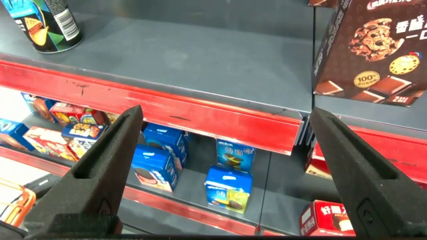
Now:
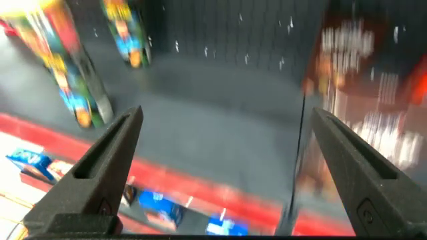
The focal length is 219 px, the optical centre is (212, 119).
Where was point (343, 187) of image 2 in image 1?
on the gripper
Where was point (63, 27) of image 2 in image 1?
out of view
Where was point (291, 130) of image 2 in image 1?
[303, 39]
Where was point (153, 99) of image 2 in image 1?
[132, 21]
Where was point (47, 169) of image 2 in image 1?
[24, 136]
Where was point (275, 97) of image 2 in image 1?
[280, 11]
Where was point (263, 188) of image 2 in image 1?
[275, 95]
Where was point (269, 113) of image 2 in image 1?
[274, 26]
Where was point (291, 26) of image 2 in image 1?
out of view
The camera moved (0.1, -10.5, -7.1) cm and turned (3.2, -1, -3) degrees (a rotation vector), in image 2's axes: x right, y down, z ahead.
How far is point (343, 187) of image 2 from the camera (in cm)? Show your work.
Match in image 1: it moves with the camera, so can't triangulate
Estimated depth ≈ 9.2 cm
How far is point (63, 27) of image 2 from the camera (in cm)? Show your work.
Match in image 1: out of view, so can't triangulate
Estimated depth ≈ 26.8 cm
